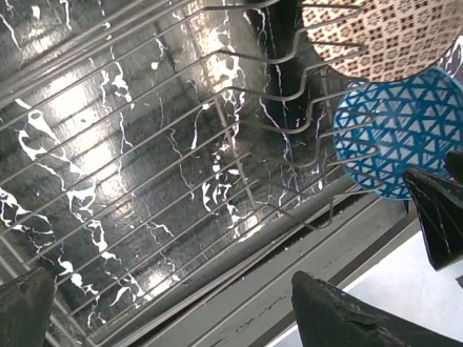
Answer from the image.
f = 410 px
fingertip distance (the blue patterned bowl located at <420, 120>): 11.5 inches
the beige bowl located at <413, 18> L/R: right
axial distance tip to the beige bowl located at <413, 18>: 8.5 inches
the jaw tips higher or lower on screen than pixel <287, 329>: higher
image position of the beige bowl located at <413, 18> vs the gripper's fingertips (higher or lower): higher
